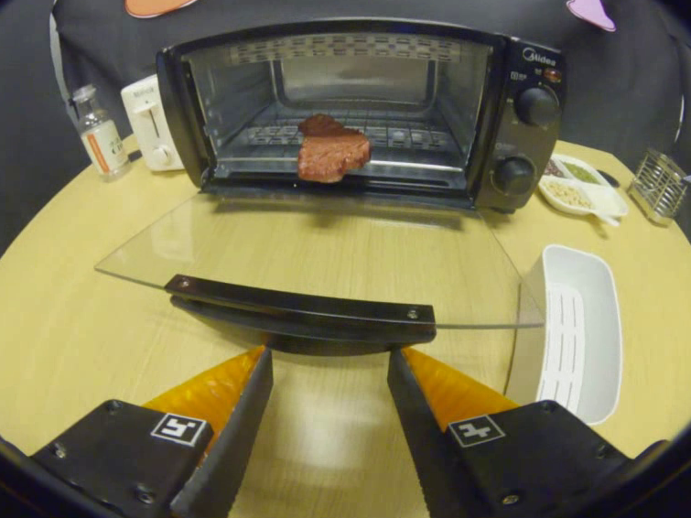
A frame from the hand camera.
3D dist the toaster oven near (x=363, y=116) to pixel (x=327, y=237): 0.243 m.
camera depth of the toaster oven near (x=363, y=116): 0.374 m.
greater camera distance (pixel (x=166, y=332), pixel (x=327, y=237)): Pixel (x=327, y=237).
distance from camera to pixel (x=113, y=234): 0.267 m.
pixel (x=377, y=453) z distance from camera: 0.130 m.
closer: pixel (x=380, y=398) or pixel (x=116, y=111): Pixel (x=380, y=398).
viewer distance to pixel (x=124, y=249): 0.248 m.
